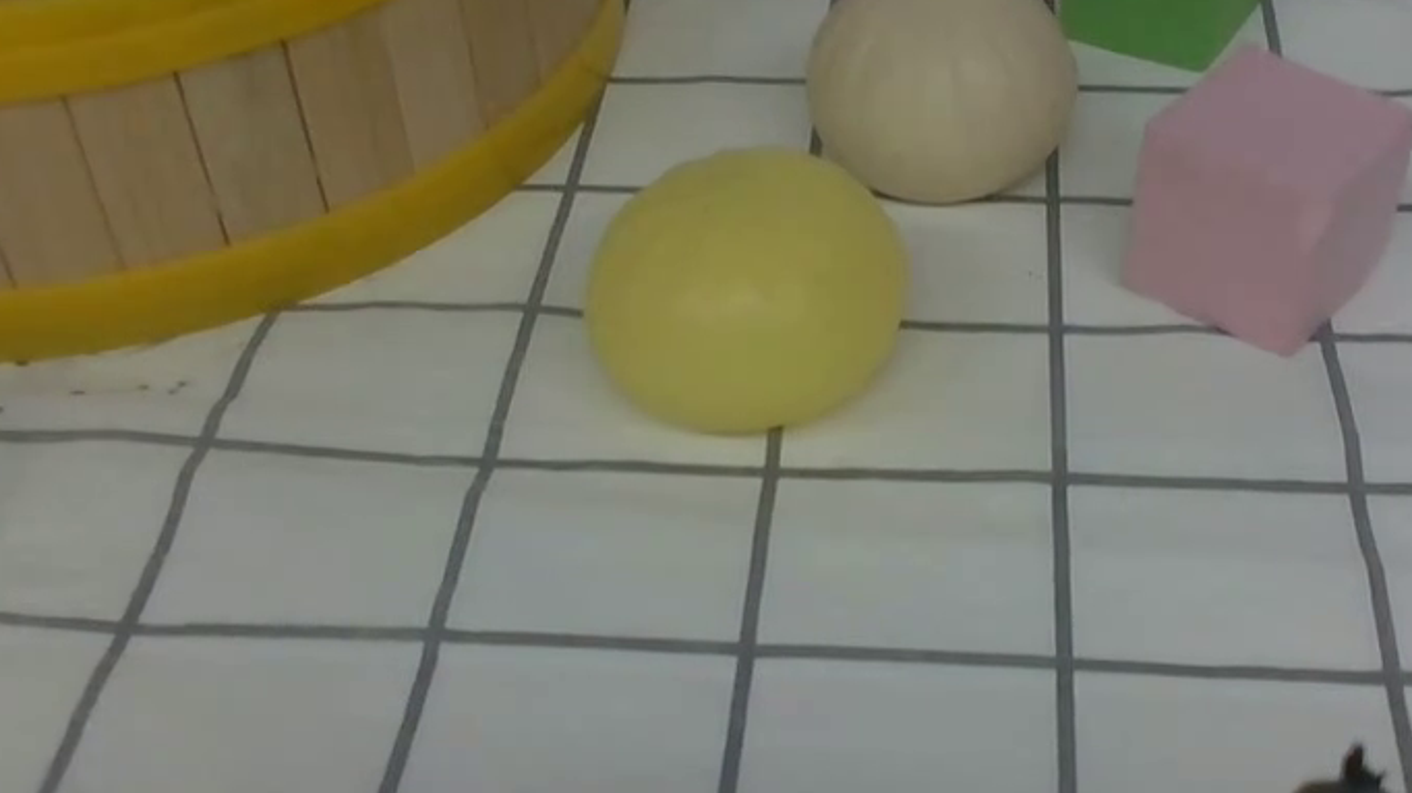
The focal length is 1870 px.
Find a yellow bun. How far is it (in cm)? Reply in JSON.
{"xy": [748, 280], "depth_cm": 31.9}
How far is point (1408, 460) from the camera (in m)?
0.33
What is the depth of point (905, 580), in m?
0.32
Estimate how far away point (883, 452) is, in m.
0.34
